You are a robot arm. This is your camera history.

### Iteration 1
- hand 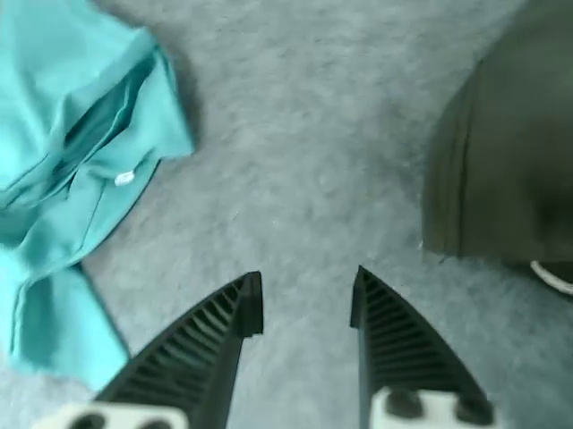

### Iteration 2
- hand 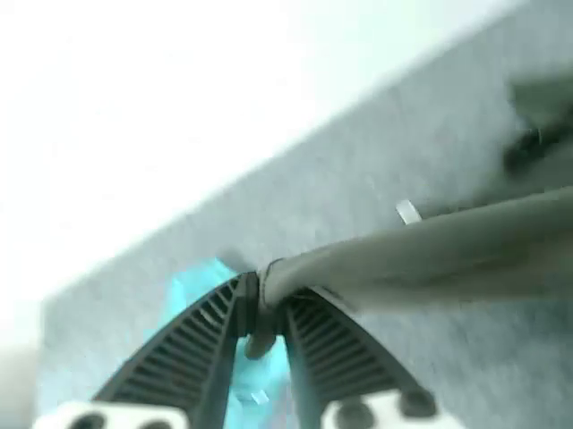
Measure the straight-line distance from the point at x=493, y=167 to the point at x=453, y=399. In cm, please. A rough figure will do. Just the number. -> 19
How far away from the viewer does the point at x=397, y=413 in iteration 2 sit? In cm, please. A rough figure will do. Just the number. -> 7
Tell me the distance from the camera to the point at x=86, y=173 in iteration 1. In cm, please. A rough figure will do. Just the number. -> 25
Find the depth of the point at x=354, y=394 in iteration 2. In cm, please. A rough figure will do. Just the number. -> 8
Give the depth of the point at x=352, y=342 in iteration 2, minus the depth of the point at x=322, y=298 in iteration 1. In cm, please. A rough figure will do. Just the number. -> -13
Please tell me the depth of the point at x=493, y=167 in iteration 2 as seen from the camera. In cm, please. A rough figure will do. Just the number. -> 35
